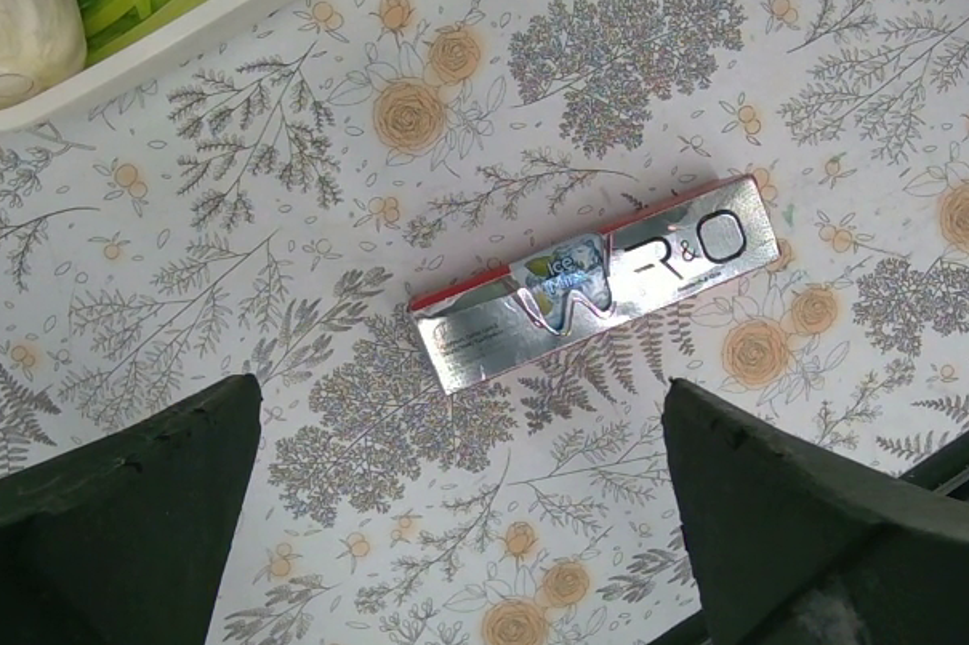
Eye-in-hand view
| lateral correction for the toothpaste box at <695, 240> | right |
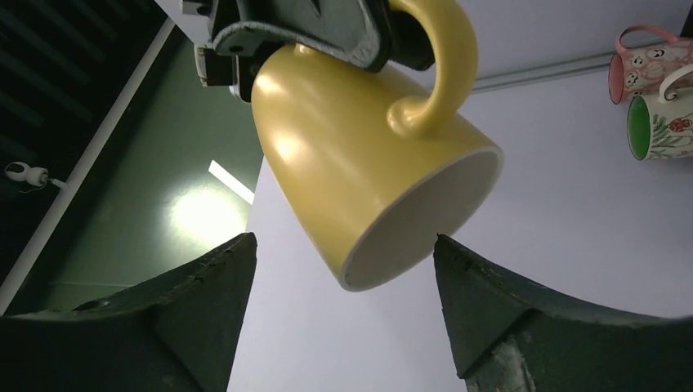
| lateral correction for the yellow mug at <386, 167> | right |
